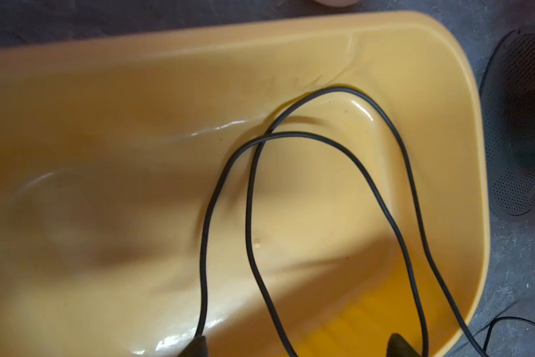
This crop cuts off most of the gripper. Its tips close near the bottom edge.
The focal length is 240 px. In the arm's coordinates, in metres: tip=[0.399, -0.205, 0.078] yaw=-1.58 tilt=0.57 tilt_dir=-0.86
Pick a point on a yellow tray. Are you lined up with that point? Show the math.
Yellow tray: at (57, 248)
Spot straight below the gripper: (250, 290)
Gap right in the image ≈ -0.086 m
Gap up in the image ≈ 0.033 m
Image right, in the arm's axes = (cos(yaw), sin(yaw)) = (cos(-1.58), sin(-1.58)) = (-0.009, -1.000)
Image up, in the arm's axes = (-sin(yaw), cos(yaw)) = (1.000, -0.009)
Move = gap right × image right + gap up × image up = -0.086 × (-0.009, -1.000) + 0.033 × (1.000, -0.009) = (0.034, 0.086) m
New position = tip + move = (0.399, -0.205) + (0.034, 0.086) = (0.433, -0.119) m
Distance to move = √(0.034² + 0.086²) = 0.092 m
Lined up (within 0.02 m)? 0.092 ≥ 0.02, so no
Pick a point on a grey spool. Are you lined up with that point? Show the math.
Grey spool: at (529, 122)
Spot straight below the gripper: (250, 290)
Gap right in the image ≈ 0.303 m
Gap up in the image ≈ 0.121 m
Image right, in the arm's axes = (cos(yaw), sin(yaw)) = (cos(-1.58), sin(-1.58)) = (-0.009, -1.000)
Image up, in the arm's axes = (-sin(yaw), cos(yaw)) = (1.000, -0.009)
Move = gap right × image right + gap up × image up = 0.303 × (-0.009, -1.000) + 0.121 × (1.000, -0.009) = (0.118, -0.304) m
New position = tip + move = (0.399, -0.205) + (0.118, -0.304) = (0.517, -0.509) m
Distance to move = √(0.118² + (-0.304)²) = 0.326 m
Lined up (within 0.02 m)? 0.326 ≥ 0.02, so no
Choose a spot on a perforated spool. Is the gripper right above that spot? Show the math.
Perforated spool: at (524, 68)
Spot straight below the gripper: (250, 290)
Gap right in the image ≈ 0.304 m
Gap up in the image ≈ 0.176 m
Image right, in the arm's axes = (cos(yaw), sin(yaw)) = (cos(-1.58), sin(-1.58)) = (-0.009, -1.000)
Image up, in the arm's axes = (-sin(yaw), cos(yaw)) = (1.000, -0.009)
Move = gap right × image right + gap up × image up = 0.304 × (-0.009, -1.000) + 0.176 × (1.000, -0.009) = (0.173, -0.306) m
New position = tip + move = (0.399, -0.205) + (0.173, -0.306) = (0.572, -0.511) m
Distance to move = √(0.173² + (-0.306)²) = 0.352 m
Lined up (within 0.02 m)? 0.352 ≥ 0.02, so no
